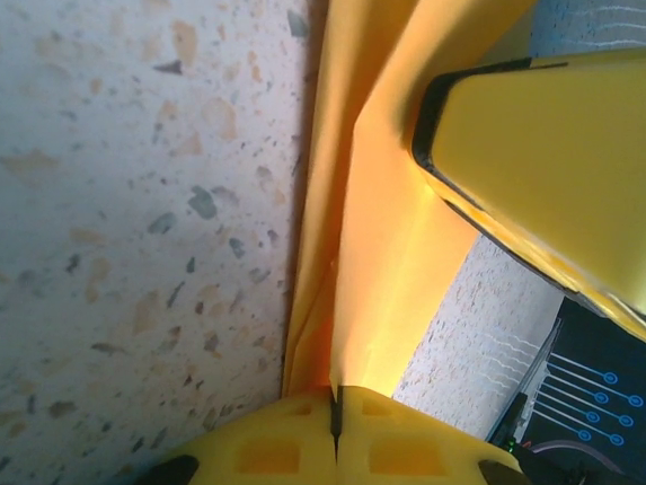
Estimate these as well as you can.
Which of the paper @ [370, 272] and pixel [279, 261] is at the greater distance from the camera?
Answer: the paper @ [370, 272]
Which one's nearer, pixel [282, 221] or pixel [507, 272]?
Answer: pixel [282, 221]
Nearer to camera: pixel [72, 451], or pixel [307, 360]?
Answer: pixel [72, 451]
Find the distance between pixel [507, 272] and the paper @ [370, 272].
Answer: 0.153 m
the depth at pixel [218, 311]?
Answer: 0.063 m
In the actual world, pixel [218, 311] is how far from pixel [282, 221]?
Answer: 0.017 m
